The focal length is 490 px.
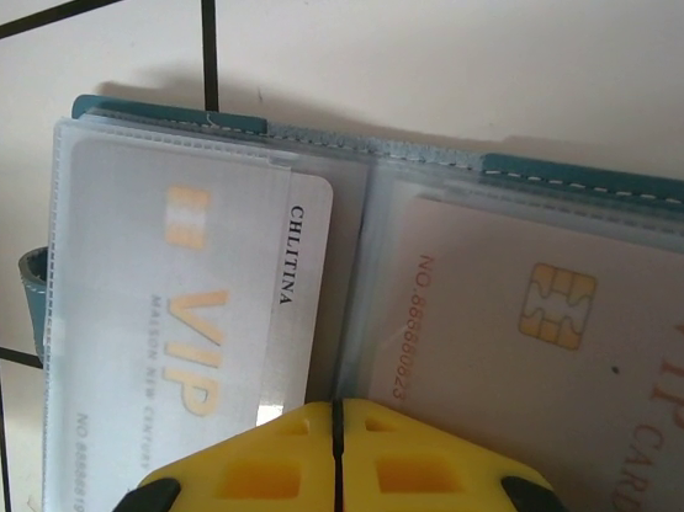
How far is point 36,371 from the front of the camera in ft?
0.490

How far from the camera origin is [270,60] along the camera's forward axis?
98 millimetres

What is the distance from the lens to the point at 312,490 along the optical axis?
0.061 m

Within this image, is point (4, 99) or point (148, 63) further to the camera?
point (4, 99)

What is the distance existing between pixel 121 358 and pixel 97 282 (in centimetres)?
1.6

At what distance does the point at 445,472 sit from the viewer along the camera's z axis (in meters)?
0.069

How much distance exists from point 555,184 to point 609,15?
1.00 inches

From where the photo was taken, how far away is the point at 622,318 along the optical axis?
0.224 feet

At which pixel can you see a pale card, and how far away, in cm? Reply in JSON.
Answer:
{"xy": [200, 318], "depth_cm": 9.1}

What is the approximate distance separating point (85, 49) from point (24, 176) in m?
0.045

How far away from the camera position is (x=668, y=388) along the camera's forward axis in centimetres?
6.7

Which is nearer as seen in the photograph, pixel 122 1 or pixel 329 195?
pixel 329 195

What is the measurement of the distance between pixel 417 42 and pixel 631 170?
4.0cm

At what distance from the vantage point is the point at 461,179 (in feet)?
0.255

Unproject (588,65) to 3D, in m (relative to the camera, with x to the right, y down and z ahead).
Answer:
(0.037, -0.028, 0.073)

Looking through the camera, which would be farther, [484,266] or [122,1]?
[122,1]

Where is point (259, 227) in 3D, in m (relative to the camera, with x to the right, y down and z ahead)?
(-0.014, -0.005, 0.085)

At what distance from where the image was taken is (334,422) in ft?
0.262
